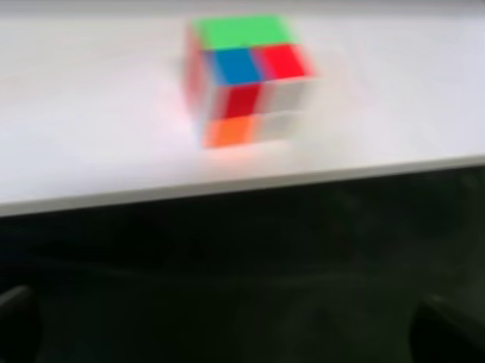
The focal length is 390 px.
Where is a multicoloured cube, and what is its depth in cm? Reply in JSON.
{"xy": [247, 69], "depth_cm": 18.8}
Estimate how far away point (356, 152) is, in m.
0.236
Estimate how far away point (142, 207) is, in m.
0.294
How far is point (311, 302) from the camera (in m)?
0.275
